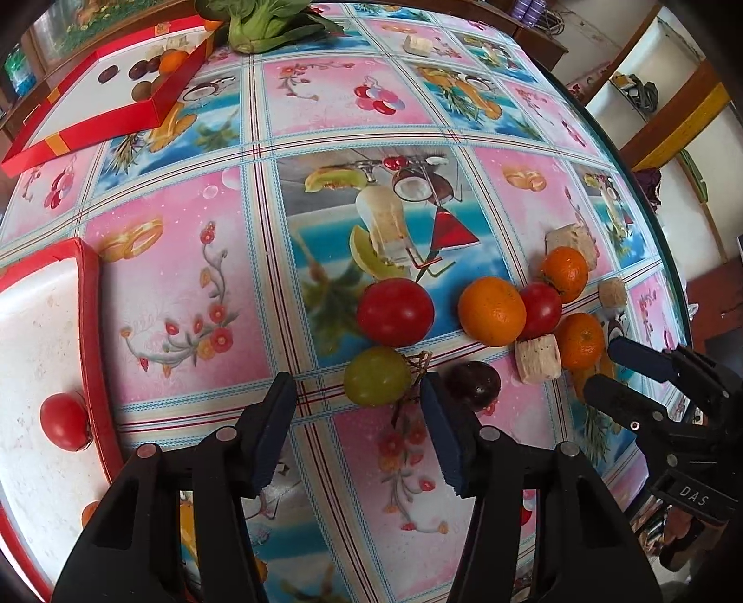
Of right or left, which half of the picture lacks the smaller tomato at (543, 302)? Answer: left
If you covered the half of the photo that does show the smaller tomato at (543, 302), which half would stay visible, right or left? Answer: left
